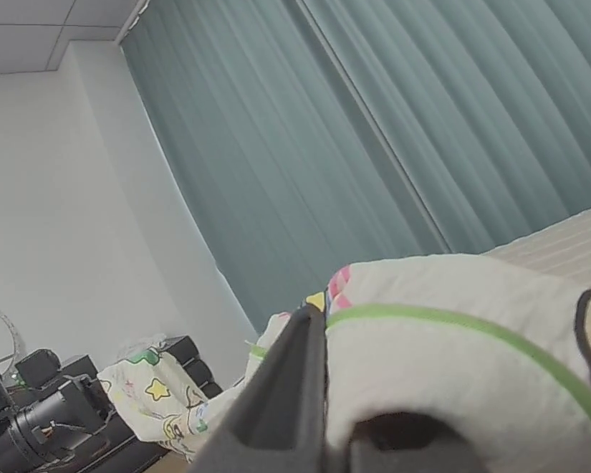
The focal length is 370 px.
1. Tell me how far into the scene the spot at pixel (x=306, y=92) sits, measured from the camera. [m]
About 1.88 m.
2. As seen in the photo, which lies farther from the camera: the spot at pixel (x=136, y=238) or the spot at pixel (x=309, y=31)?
The spot at pixel (x=136, y=238).
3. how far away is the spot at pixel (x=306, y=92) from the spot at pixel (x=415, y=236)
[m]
About 0.95 m.
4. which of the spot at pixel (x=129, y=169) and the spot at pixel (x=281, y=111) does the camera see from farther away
The spot at pixel (x=129, y=169).
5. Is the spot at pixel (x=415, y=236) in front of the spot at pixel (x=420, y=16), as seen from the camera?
No.
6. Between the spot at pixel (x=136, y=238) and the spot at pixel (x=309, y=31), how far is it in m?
About 1.81 m.
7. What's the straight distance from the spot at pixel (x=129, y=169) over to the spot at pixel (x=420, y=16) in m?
About 2.20 m.
